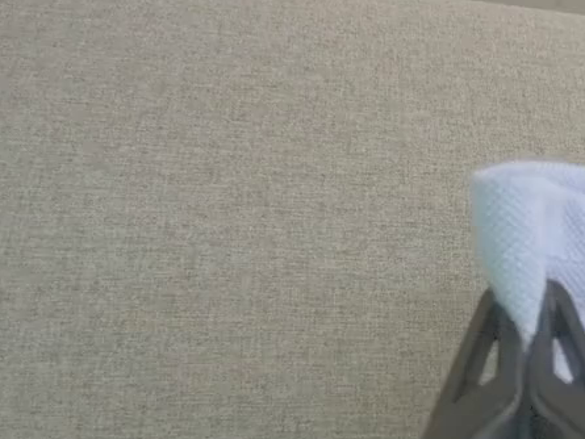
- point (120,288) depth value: 26.4 cm
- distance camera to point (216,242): 26.9 cm
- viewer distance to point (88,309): 26.1 cm
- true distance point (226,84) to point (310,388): 14.1 cm
